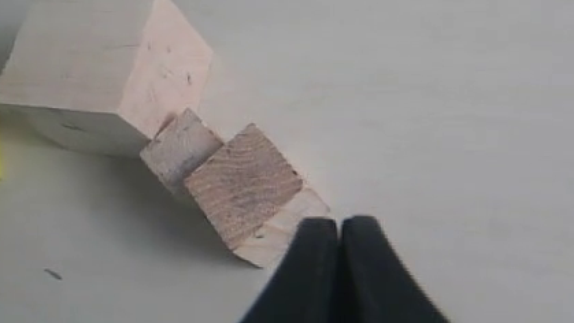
TCP approach offset of the light-brown cube @ 244,184 - 8.0 inches
required lateral move for the large cube @ 102,66 - left
the large cube @ 102,66 approach depth from fingertips - 9.5 inches
